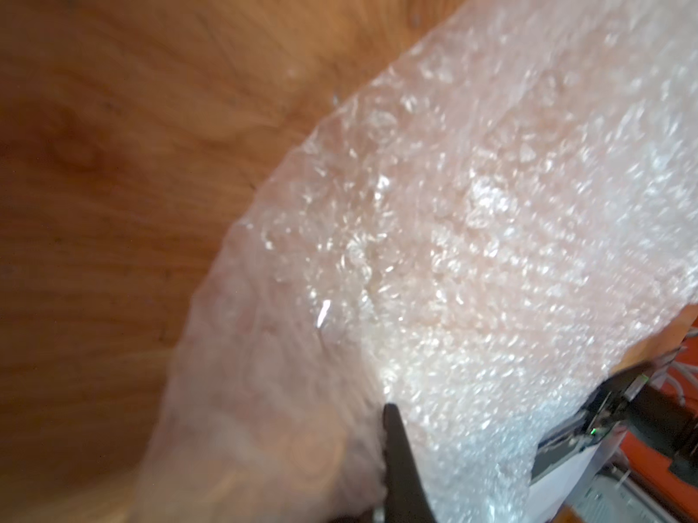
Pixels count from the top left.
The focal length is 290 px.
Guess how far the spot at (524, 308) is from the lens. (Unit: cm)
11.7 cm from the camera.
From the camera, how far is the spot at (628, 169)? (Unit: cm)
Looks like 10.0 cm.
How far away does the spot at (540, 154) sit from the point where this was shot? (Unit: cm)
Around 8.5 cm.
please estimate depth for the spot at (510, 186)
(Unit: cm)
Somewhere near 8.8 cm.
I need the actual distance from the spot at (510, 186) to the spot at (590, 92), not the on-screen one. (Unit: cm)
Somewhere around 3.6 cm.
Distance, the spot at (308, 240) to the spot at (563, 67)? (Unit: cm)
roughly 8.6 cm
